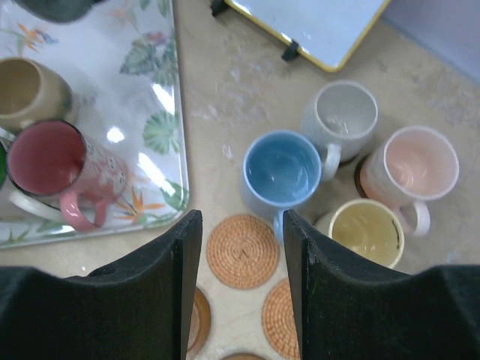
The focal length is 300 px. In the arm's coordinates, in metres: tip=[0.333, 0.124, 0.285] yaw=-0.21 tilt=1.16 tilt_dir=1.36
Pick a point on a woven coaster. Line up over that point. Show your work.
Woven coaster: at (242, 247)
Going straight down, the gripper lands at: (247, 246)
Gap right in the picture: about -0.007 m
Gap up in the picture: about 0.000 m
Picture right, in the arm's axes = (cos(yaw), sin(yaw)) = (cos(-0.21), sin(-0.21)) = (0.978, -0.208)
Picture up, in the arm's axes = (-sin(yaw), cos(yaw)) = (0.208, 0.978)
Move = gap right * picture right + gap up * picture up = -0.007 * (0.978, -0.208) + 0.000 * (0.208, 0.978) = (-0.007, 0.001) m
New position = tip + move = (0.333, 0.124) + (-0.007, 0.001) = (0.326, 0.125) m
Distance to move = sqrt((-0.007)^2 + 0.001^2) = 0.007 m
Lined up before the move (within 0.02 m)? 0.007 < 0.02, so yes
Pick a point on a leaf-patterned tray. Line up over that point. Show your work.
Leaf-patterned tray: at (115, 55)
Going straight down, the gripper lands at: (247, 246)
Gap right in the picture: about -0.211 m
Gap up in the picture: about 0.302 m
Picture right, in the arm's axes = (cos(yaw), sin(yaw)) = (cos(-0.21), sin(-0.21)) = (0.978, -0.208)
Picture up, in the arm's axes = (-sin(yaw), cos(yaw)) = (0.208, 0.978)
Move = gap right * picture right + gap up * picture up = -0.211 * (0.978, -0.208) + 0.302 * (0.208, 0.978) = (-0.144, 0.339) m
New position = tip + move = (0.333, 0.124) + (-0.144, 0.339) = (0.189, 0.463) m
Distance to move = sqrt((-0.144)^2 + 0.339^2) = 0.368 m
Lined up before the move (within 0.02 m)? 0.368 >= 0.02, so no
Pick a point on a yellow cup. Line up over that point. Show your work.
Yellow cup: at (364, 225)
Going straight down, the gripper lands at: (247, 246)
Gap right in the picture: about 0.152 m
Gap up in the picture: about 0.023 m
Picture right, in the arm's axes = (cos(yaw), sin(yaw)) = (cos(-0.21), sin(-0.21)) = (0.978, -0.208)
Picture up, in the arm's axes = (-sin(yaw), cos(yaw)) = (0.208, 0.978)
Move = gap right * picture right + gap up * picture up = 0.152 * (0.978, -0.208) + 0.023 * (0.208, 0.978) = (0.153, -0.009) m
New position = tip + move = (0.333, 0.124) + (0.153, -0.009) = (0.486, 0.115) m
Distance to move = sqrt(0.153^2 + (-0.009)^2) = 0.153 m
Lined up before the move (within 0.02 m)? 0.153 >= 0.02, so no
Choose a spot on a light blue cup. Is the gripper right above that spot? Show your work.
Light blue cup: at (282, 164)
Going straight down, the gripper lands at: (247, 246)
Gap right in the picture: about 0.050 m
Gap up in the picture: about 0.114 m
Picture right, in the arm's axes = (cos(yaw), sin(yaw)) = (cos(-0.21), sin(-0.21)) = (0.978, -0.208)
Picture up, in the arm's axes = (-sin(yaw), cos(yaw)) = (0.208, 0.978)
Move = gap right * picture right + gap up * picture up = 0.050 * (0.978, -0.208) + 0.114 * (0.208, 0.978) = (0.073, 0.101) m
New position = tip + move = (0.333, 0.124) + (0.073, 0.101) = (0.406, 0.225) m
Distance to move = sqrt(0.073^2 + 0.101^2) = 0.125 m
Lined up (within 0.02 m)? 0.125 >= 0.02, so no
